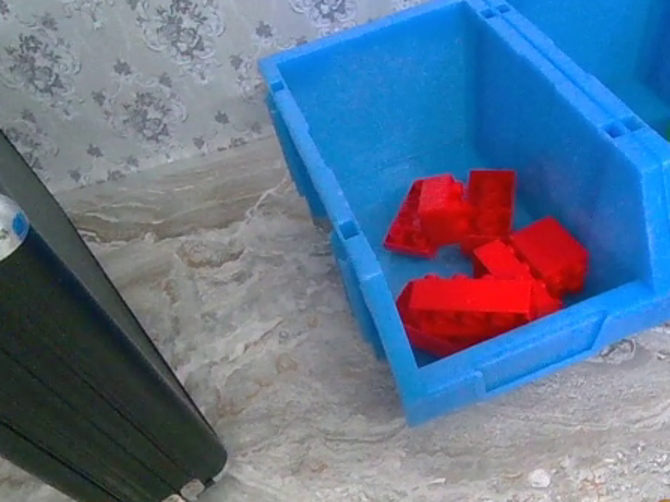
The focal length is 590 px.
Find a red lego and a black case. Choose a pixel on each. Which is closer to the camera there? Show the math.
Red lego: pixel (544, 246), depth: about 35.1 cm
Black case: pixel (15, 343), depth: about 19.0 cm
Comparison: 19.0 < 35.1
Answer: black case
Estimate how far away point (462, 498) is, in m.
0.310
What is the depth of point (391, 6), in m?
0.471
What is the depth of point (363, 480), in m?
0.324
